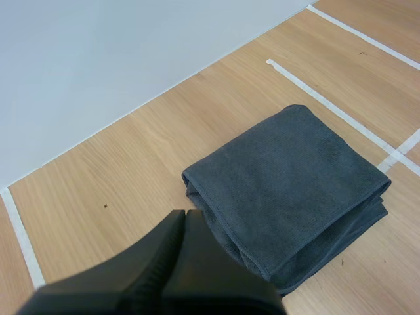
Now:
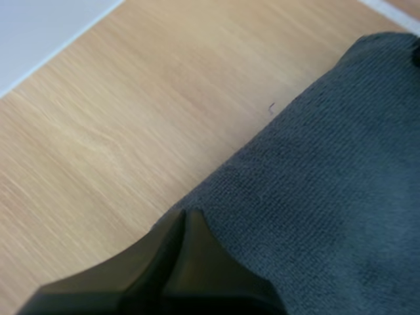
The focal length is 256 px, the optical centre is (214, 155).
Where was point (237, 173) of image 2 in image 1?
[219, 150]
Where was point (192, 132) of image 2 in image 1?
[207, 139]
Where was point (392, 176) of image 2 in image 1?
[285, 159]
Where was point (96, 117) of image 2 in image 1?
[165, 128]
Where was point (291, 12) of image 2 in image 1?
[265, 91]
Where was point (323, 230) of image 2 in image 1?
[249, 174]
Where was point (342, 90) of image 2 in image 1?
[270, 124]
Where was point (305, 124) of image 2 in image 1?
[251, 135]
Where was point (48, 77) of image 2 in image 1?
[146, 109]
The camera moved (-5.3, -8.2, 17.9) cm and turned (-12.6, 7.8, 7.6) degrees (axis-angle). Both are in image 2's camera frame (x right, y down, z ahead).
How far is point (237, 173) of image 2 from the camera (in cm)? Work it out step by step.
Match in image 1: (219, 150)
Lens distortion: small
Corrected for the turn = (219, 150) rotated by (12.6, -7.8, -7.6) degrees = (179, 94)
Parallax in y = 94 - 173 = -79 px
Pixels from centre = 94 - 155 = -61 px
Depth = (focal length * move down - pixels from centre * move ahead) / parallax = (256 * (-8.2) - (-61) * 17.9) / (-79) = (-2099.2 - (-1091.9)) / (-79) = -1007.3 / (-79) = 12.8 cm
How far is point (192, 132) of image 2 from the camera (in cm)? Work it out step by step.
Match in image 1: (207, 139)
Lens distortion: small
Corrected for the turn = (207, 139) rotated by (12.6, -7.8, -7.6) degrees = (165, 84)
Parallax in y = 84 - 132 = -48 px
Pixels from centre = 84 - 155 = -71 px
Depth = (focal length * move down - pixels from centre * move ahead) / parallax = (256 * (-8.2) - (-71) * 17.9) / (-48) = (-2099.2 - (-1270.9)) / (-48) = -828.3 / (-48) = 17.3 cm
